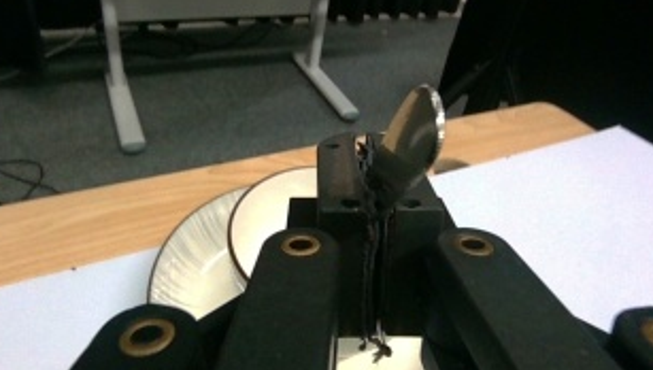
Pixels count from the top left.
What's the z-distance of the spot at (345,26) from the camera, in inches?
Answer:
92.0 in from the camera.
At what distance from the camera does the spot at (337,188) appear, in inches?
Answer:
3.5 in or so.
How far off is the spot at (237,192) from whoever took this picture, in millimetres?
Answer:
The spot at (237,192) sits about 324 mm away.
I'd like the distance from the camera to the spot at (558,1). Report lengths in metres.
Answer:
Approximately 1.274 m.
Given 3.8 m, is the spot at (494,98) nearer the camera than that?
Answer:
Yes
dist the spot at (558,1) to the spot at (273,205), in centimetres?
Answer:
Estimated: 131.8 cm.
